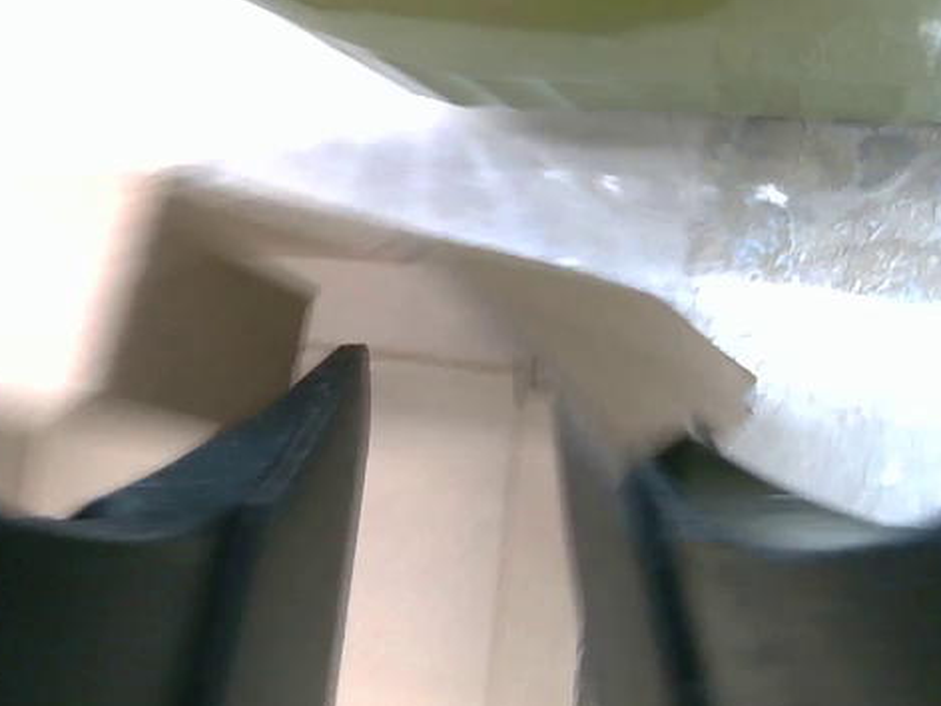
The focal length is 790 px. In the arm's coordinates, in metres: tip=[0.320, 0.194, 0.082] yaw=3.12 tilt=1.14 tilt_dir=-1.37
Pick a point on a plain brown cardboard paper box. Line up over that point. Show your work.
Plain brown cardboard paper box: pixel (230, 286)
Spot straight below the gripper: (573, 383)
Gap right in the picture ≈ -0.014 m
Gap up in the picture ≈ 0.008 m
Picture right, in the arm's axes = (cos(yaw), sin(yaw)) = (cos(3.12), sin(3.12)) = (-1.000, 0.022)
Picture up, in the arm's axes = (-sin(yaw), cos(yaw)) = (-0.022, -1.000)
Move = gap right · picture right + gap up · picture up = -0.014 · (-1.000, 0.022) + 0.008 · (-0.022, -1.000) = (0.014, -0.008) m
New position = tip + move = (0.320, 0.194) + (0.014, -0.008) = (0.334, 0.186) m
Distance to move = √(0.014² + (-0.008)²) = 0.016 m
Already lined up (within 0.02 m)? 0.016 < 0.02, so yes
